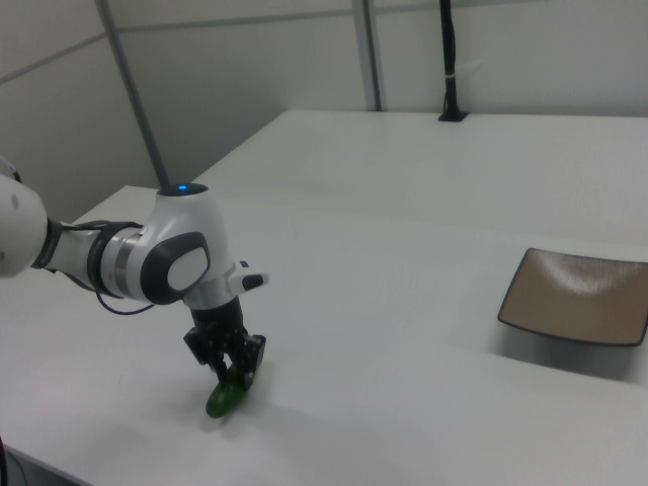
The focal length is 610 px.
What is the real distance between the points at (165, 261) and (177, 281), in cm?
3.4
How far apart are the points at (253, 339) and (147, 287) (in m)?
0.23
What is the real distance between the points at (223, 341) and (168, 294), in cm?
18.7
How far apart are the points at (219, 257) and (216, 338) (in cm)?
15.5
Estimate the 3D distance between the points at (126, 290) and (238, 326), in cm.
20.4
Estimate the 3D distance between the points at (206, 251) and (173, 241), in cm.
5.8
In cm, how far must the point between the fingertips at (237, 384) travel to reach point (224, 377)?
2.5
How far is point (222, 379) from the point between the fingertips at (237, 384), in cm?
2.7
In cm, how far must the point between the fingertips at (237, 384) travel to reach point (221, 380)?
2.8
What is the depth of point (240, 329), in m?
0.94
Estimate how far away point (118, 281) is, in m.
0.79
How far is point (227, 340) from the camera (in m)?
0.95
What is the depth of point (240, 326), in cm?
94.1
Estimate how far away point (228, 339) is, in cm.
95.0
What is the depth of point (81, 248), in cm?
80.8
